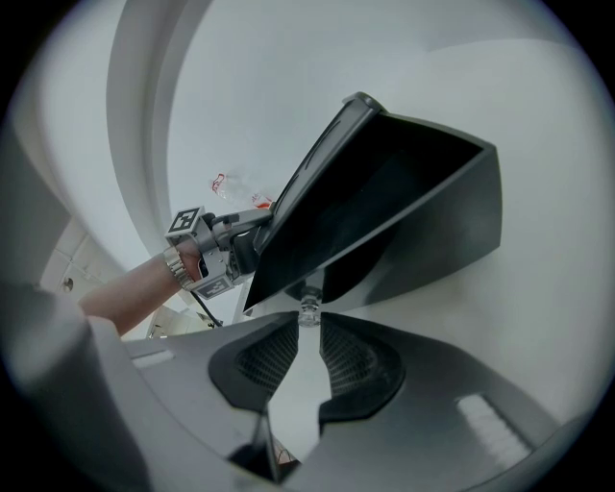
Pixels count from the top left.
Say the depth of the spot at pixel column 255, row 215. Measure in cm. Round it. About 24 centimetres from the camera.
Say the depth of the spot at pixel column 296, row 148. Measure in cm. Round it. About 39 centimetres from the camera.
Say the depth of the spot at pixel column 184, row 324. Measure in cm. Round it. About 266 centimetres from the camera.
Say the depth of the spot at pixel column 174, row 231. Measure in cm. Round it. About 19 centimetres from the camera.
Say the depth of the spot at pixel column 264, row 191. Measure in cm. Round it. About 51 centimetres from the camera.
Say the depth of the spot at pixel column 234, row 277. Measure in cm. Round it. About 24 centimetres from the camera.
